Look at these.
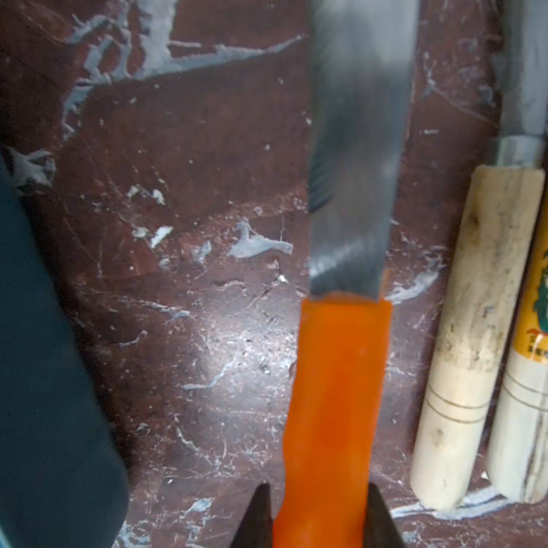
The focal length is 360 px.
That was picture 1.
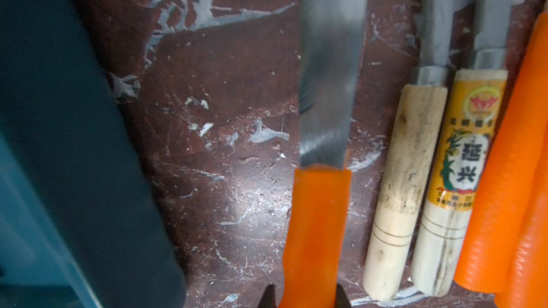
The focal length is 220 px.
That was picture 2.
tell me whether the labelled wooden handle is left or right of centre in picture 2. right
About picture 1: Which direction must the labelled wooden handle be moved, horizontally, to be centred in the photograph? left
